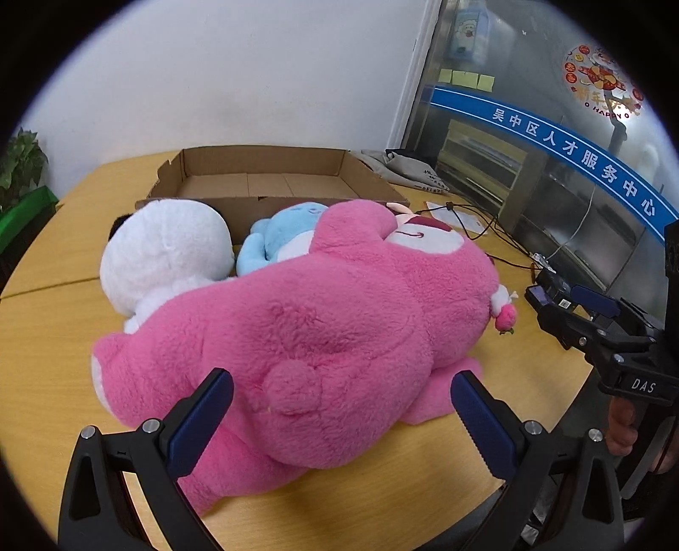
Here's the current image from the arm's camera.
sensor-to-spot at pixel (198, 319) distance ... 13 centimetres
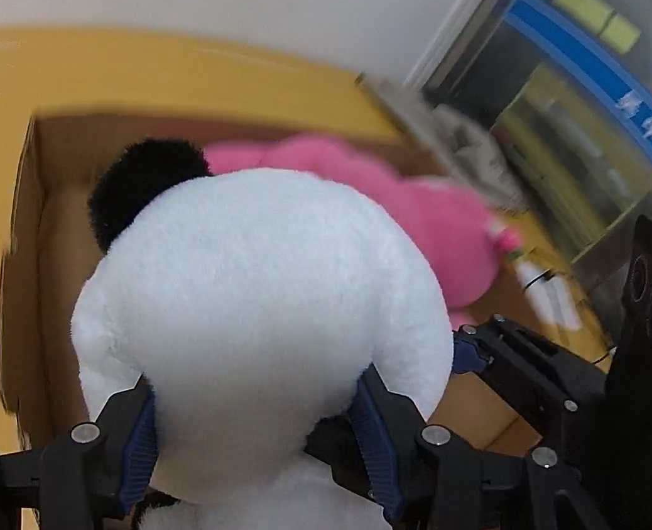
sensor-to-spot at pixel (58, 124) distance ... 21 centimetres
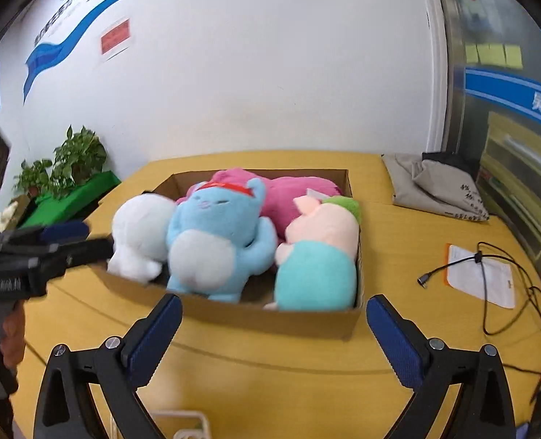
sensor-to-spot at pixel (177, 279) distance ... 29 centimetres
